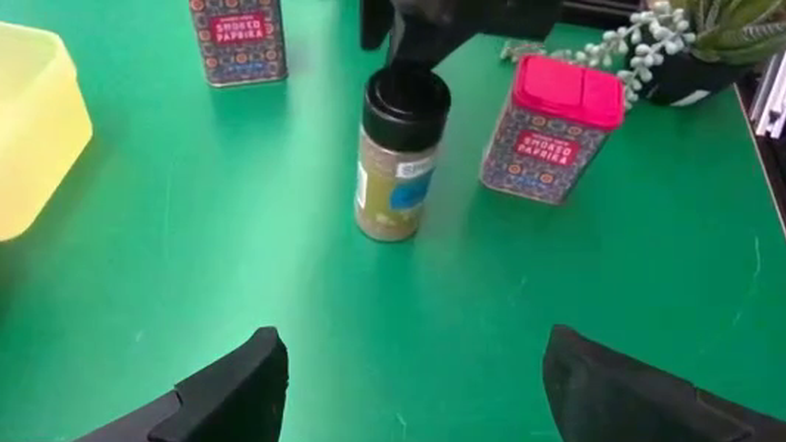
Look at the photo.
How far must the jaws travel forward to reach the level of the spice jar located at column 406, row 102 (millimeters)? 153 millimetres.
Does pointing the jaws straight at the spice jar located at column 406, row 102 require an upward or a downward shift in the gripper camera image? Up.
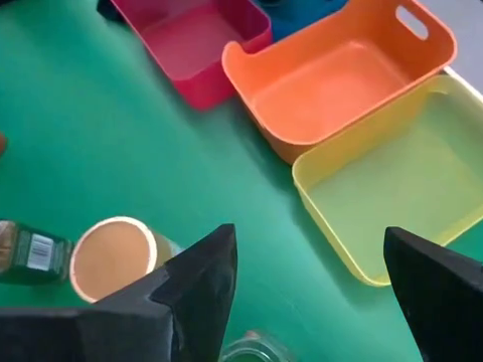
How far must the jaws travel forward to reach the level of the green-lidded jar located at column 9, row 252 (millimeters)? 125 millimetres.
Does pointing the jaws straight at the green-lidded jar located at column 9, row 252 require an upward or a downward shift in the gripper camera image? Down.
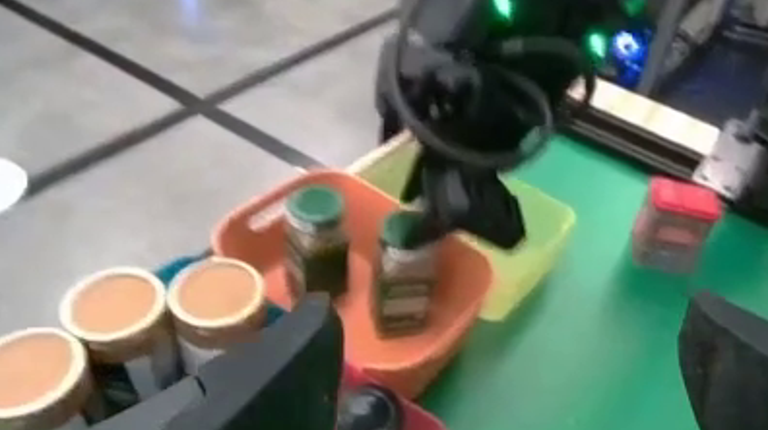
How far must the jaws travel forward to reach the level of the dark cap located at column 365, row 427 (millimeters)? 195 millimetres.
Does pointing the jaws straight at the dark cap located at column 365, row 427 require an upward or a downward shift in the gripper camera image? Down.
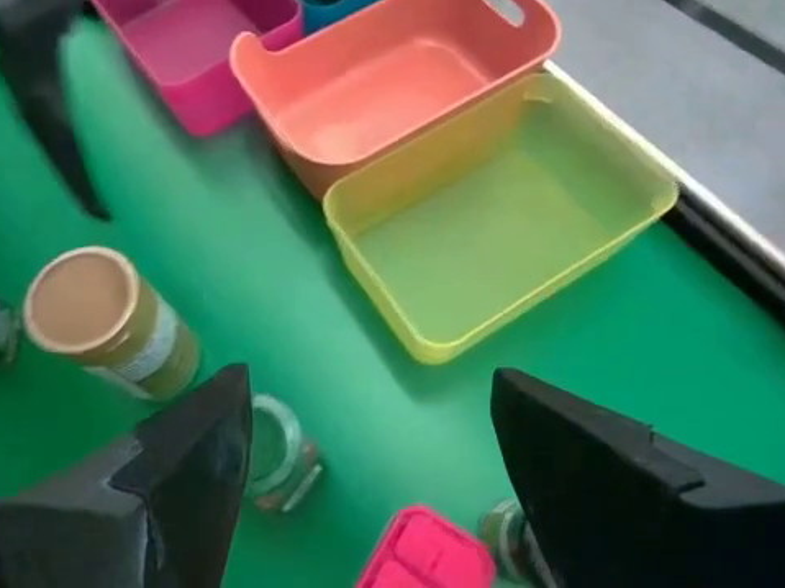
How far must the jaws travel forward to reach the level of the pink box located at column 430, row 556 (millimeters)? 82 millimetres.
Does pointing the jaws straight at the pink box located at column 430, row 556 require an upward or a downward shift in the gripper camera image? Down.
